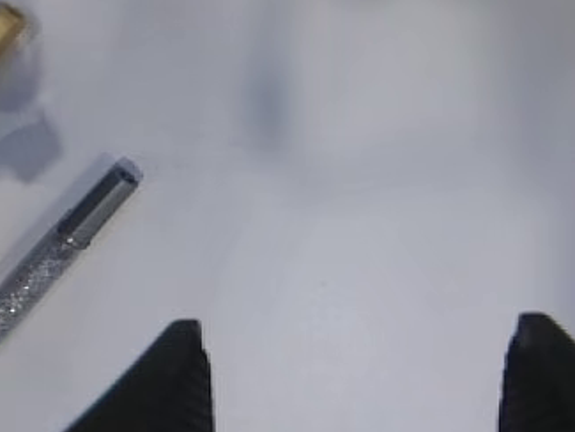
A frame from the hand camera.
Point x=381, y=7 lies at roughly 0.322 m from the camera.
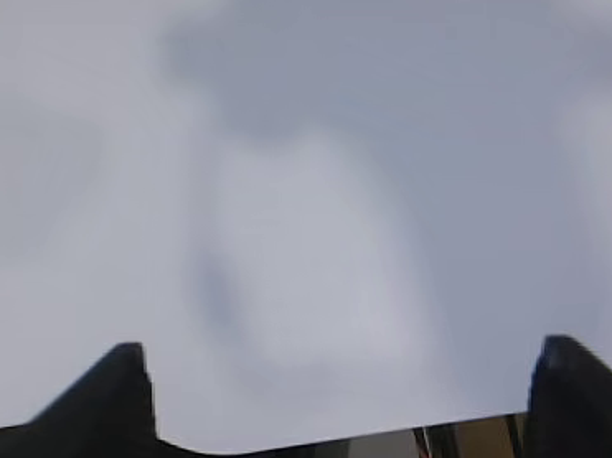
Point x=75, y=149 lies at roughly 0.310 m from the camera.
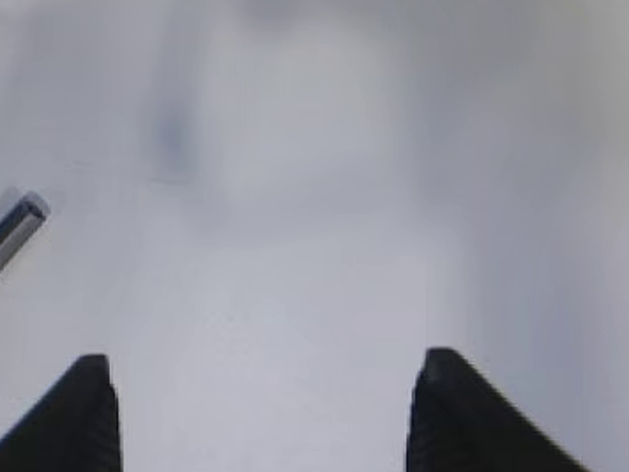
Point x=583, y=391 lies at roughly 0.341 m from the camera.
